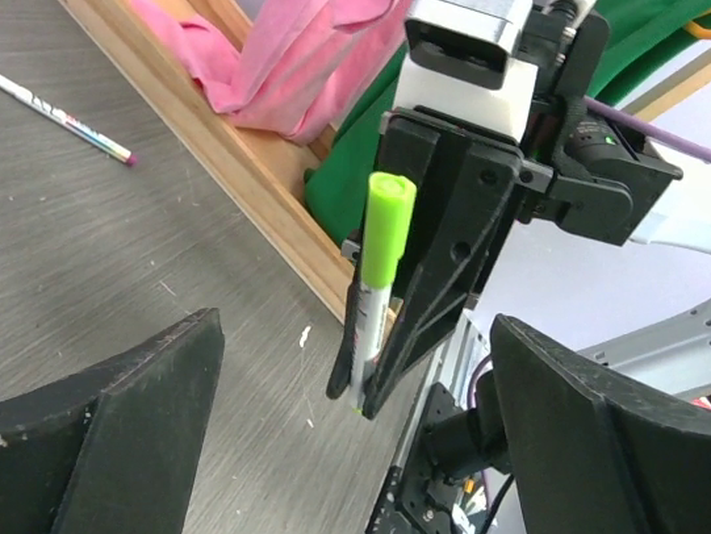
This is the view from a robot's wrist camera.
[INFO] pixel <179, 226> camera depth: 47 cm.
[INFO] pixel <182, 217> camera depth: 48 cm.
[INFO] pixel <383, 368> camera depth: 21 cm.
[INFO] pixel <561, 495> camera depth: 10 cm.
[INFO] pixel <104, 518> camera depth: 8 cm.
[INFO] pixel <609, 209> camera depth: 29 cm.
